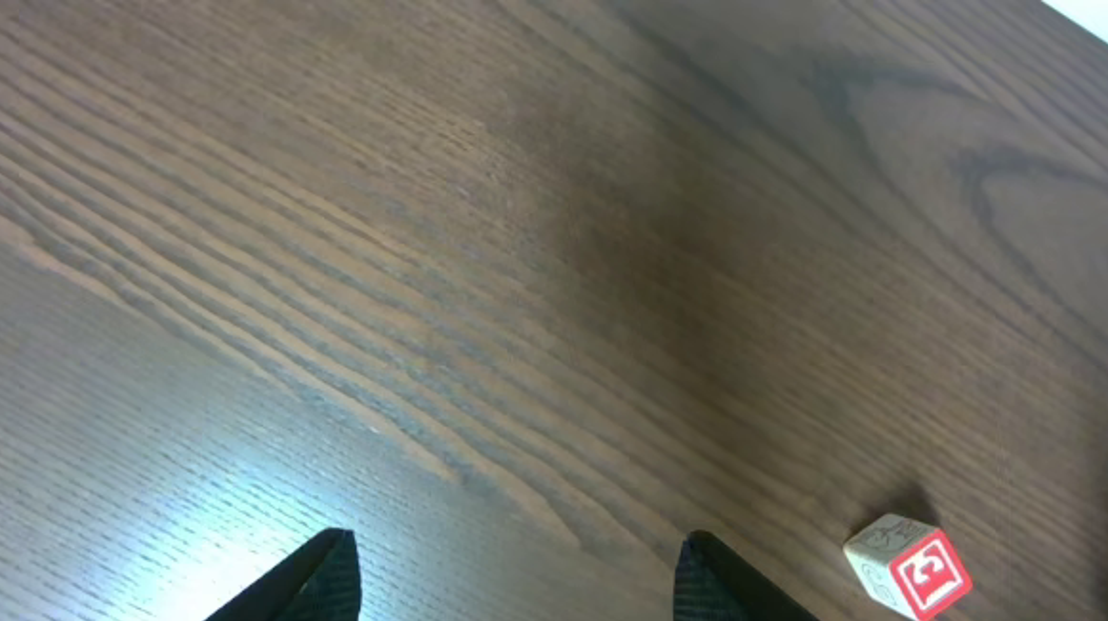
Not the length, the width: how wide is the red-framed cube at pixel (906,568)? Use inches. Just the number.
1.7
